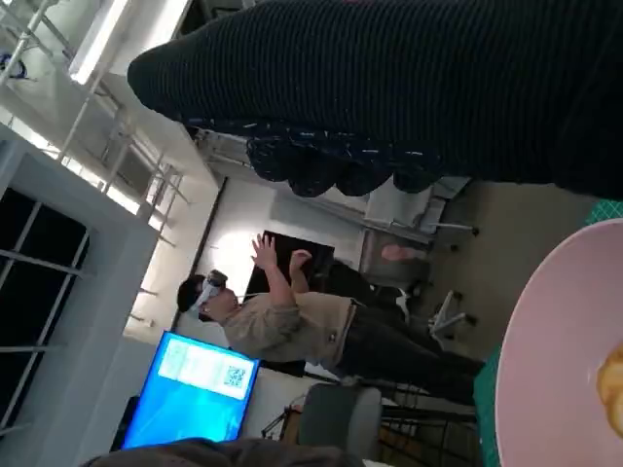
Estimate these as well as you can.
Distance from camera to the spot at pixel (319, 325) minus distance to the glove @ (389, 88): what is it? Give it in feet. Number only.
5
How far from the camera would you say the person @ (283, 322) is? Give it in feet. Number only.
5
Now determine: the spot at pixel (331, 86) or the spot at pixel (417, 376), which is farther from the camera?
spot at pixel (417, 376)
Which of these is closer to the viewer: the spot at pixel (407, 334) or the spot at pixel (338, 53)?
spot at pixel (338, 53)
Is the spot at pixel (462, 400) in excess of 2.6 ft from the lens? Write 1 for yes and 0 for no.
1
